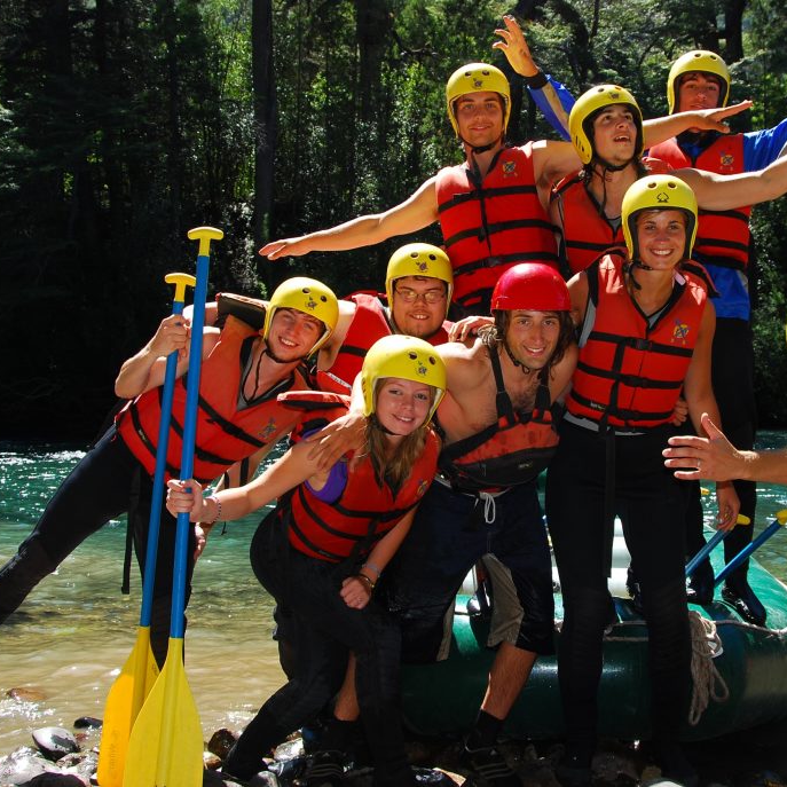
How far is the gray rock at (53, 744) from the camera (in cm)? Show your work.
Edges: (33, 744), (78, 744)
Physical size ≈ 17.7 cm
Size in pixels = 78 - 33 = 45 px
Focal length ≈ 1120 px
Depth = focal length × physical size / size in pixels = 1120 × 17.7 / 45 = 440.5 cm
